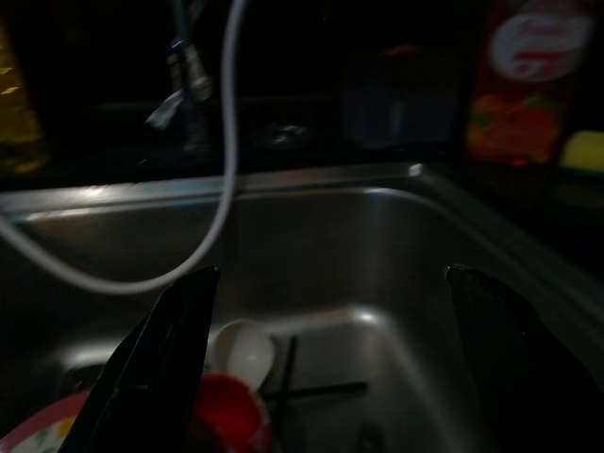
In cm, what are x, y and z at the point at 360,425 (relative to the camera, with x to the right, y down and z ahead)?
(5.5, 20.5, 37.7)

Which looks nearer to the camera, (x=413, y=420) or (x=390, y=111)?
(x=413, y=420)

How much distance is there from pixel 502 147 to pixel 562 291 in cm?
18.1

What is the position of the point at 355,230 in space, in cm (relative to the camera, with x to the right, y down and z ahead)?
(6.0, 1.4, 44.9)

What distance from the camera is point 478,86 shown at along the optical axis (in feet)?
1.261

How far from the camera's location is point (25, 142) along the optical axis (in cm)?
40.3

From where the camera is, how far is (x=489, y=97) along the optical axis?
0.379m

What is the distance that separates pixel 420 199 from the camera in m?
0.408

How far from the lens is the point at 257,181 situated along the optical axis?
0.424m

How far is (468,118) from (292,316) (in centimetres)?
30.7

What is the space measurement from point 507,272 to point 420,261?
0.121m

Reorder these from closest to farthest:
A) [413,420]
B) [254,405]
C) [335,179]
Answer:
[254,405] < [413,420] < [335,179]

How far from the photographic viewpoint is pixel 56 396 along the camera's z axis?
39.4 centimetres

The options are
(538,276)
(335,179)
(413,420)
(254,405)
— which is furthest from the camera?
(335,179)

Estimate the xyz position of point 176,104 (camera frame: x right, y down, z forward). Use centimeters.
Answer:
(-12.8, -11.5, 38.5)

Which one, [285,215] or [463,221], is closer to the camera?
[463,221]

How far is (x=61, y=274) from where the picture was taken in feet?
1.211

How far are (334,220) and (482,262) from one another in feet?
0.554

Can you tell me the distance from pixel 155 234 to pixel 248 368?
17.8 cm

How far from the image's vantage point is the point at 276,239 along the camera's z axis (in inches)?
17.45

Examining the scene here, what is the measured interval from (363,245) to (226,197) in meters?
0.170

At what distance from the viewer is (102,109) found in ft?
1.487
